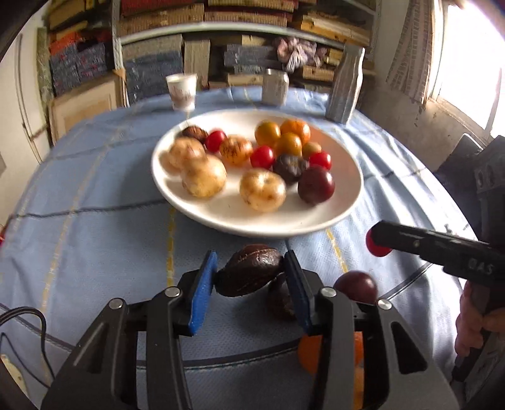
Before I go further, how long is the wrinkled dark brown fruit @ (x=251, y=273)? roughly 4.6 centimeters
Tell me the distance from the viewpoint to the blue cloth @ (x=95, y=205). roughly 19.0 centimeters
i need the depth for the wrinkled dark brown fruit @ (x=251, y=273) roughly 10.5 centimeters
